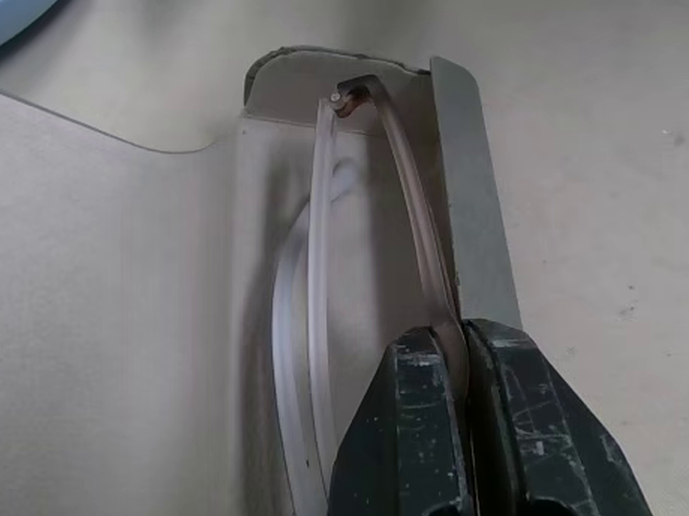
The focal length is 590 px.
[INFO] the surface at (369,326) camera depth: 0.134m
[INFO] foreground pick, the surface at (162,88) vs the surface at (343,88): the surface at (343,88)
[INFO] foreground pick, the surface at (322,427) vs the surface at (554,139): the surface at (322,427)
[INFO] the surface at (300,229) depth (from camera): 0.145m
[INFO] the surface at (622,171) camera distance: 0.162m
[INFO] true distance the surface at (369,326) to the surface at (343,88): 0.058m
